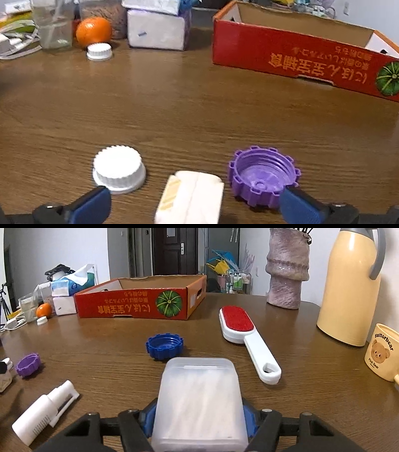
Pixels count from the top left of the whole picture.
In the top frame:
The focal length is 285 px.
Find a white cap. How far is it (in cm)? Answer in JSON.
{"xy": [119, 169], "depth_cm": 20.4}
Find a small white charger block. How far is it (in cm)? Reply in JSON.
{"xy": [190, 217], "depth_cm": 14.2}
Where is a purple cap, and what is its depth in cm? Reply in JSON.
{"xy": [264, 177], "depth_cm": 21.5}
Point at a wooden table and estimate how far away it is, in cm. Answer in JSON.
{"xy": [160, 113], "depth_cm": 30.4}
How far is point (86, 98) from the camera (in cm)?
32.2
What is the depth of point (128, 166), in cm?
20.8
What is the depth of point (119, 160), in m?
0.212
